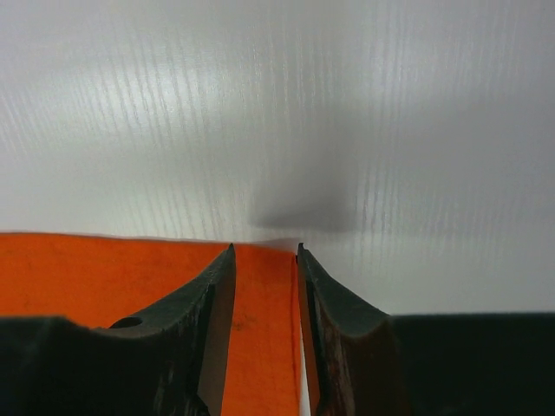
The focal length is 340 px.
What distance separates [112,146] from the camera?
16.1 cm

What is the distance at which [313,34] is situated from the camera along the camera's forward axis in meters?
0.13

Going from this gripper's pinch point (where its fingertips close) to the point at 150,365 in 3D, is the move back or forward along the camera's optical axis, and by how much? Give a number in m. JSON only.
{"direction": "back", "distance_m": 0.096}

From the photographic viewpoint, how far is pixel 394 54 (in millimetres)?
133

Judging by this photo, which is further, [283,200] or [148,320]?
[283,200]

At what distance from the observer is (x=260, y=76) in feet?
0.47

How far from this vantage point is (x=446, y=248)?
162mm

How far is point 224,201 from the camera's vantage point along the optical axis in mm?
166

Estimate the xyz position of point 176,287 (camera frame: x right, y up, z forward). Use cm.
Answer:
(-5.7, -4.3, 18.8)

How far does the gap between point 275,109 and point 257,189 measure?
38 millimetres

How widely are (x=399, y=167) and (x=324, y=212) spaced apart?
39 mm

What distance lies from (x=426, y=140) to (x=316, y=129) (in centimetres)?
4.7

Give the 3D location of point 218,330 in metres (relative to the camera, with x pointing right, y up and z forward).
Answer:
(-0.019, -0.038, 0.107)

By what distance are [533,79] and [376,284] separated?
111 mm

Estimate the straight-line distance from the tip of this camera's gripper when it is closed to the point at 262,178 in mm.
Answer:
36

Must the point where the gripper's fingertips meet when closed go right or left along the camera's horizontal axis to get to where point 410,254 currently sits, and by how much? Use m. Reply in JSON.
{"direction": "right", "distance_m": 0.070}

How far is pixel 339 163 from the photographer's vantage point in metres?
0.15

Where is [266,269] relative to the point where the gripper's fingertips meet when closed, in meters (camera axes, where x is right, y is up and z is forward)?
(-0.001, -0.011, 0.029)

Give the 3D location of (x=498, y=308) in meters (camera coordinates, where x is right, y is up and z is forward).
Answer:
(0.112, -0.050, 0.172)

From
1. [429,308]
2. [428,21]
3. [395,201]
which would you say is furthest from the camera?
[429,308]

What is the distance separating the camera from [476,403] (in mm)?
29

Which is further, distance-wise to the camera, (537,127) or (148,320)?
(537,127)

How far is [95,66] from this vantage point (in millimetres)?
148

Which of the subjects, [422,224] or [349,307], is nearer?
[349,307]

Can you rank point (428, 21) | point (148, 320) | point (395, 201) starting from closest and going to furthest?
point (148, 320), point (428, 21), point (395, 201)

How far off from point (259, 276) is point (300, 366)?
0.07 meters

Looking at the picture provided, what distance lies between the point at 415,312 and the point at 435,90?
0.11 metres
